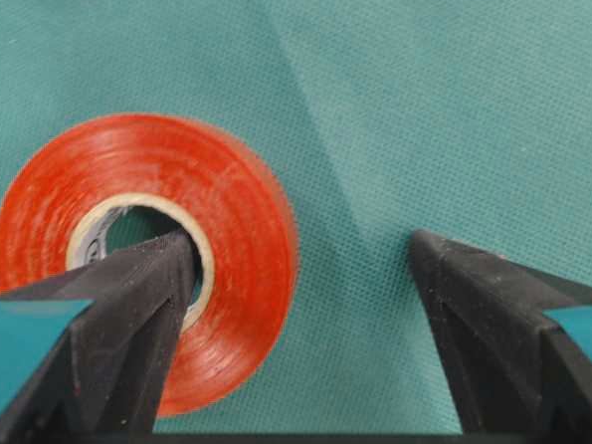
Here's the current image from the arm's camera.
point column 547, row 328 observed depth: 4 in
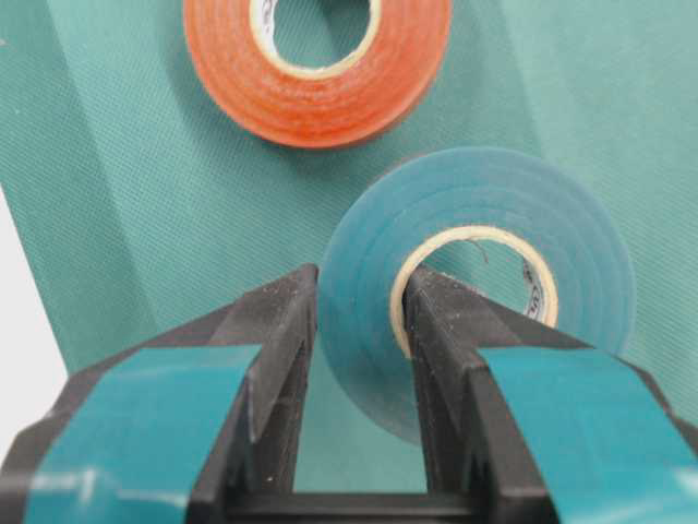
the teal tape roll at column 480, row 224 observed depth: 6 in
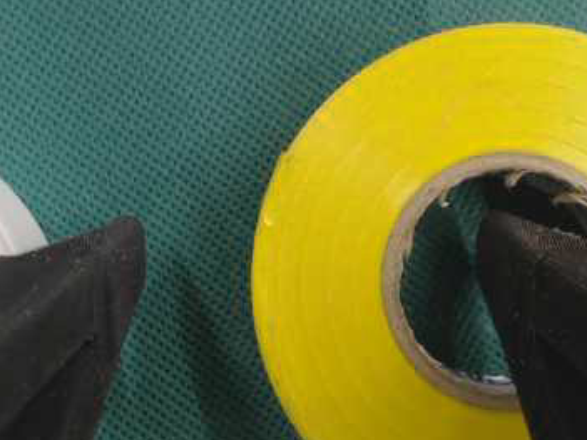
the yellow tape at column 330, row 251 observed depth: 6 in
